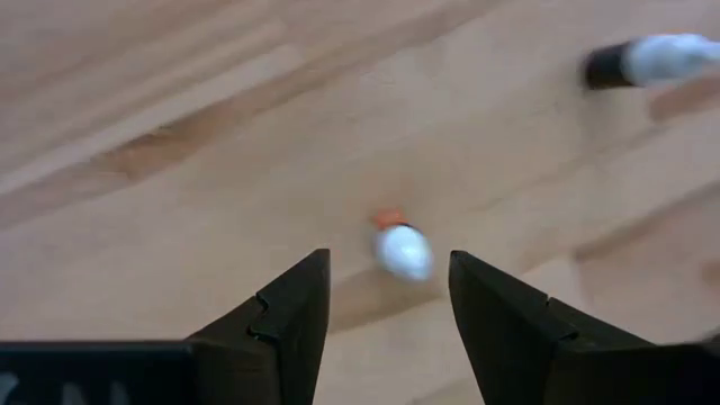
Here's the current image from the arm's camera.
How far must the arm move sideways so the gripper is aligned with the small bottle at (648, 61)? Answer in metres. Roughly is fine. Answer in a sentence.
The left-right offset of the small bottle at (648, 61) with respect to the end effector is 0.10m right.
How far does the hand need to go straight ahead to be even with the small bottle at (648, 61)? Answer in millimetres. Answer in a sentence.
Only counting the approach direction, the small bottle at (648, 61) is forward of the fingertip plane by 49mm.
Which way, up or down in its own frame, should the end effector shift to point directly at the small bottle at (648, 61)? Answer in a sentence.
In the end effector's frame, pointing straight at the small bottle at (648, 61) requires the gripper to move up.
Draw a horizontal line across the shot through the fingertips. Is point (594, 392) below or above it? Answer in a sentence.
Point (594, 392) appears below the fingertips in the shot.
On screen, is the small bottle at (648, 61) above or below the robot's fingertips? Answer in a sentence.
The small bottle at (648, 61) appears above the robot's fingertips in the picture.
